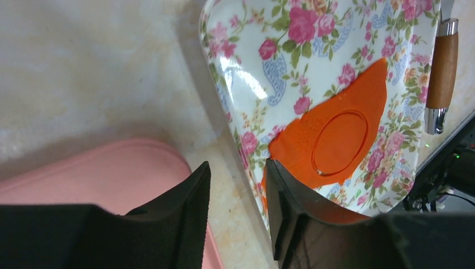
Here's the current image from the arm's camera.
With 12 o'clock as straight ahead, which is closer to the direction of the wooden handle for a viewer in front of the camera looking back at it: 3 o'clock or 9 o'clock? Answer: 9 o'clock
Which direction, right or left, would you tug the wooden handle to get it nearer the middle of the image? Answer: Left
